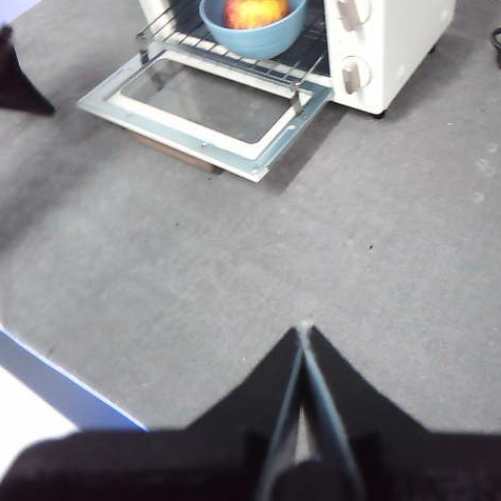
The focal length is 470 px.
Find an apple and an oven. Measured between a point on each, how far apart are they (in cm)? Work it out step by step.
Apple: pixel (246, 12), depth ≈ 50.0 cm
Oven: pixel (232, 111), depth ≈ 63.3 cm
Difference in the image plane ≈ 7.4 cm
Depth difference = 63.3 − 50.0 = 13.3 cm
Total distance = √(difference in the image plane² + depth difference²) = √(7.4² + 13.3²) = 15.2 cm
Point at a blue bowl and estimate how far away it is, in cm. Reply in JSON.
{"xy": [265, 42], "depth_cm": 51.0}
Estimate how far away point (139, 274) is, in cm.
50.1
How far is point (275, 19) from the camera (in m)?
0.51
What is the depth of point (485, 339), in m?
0.42
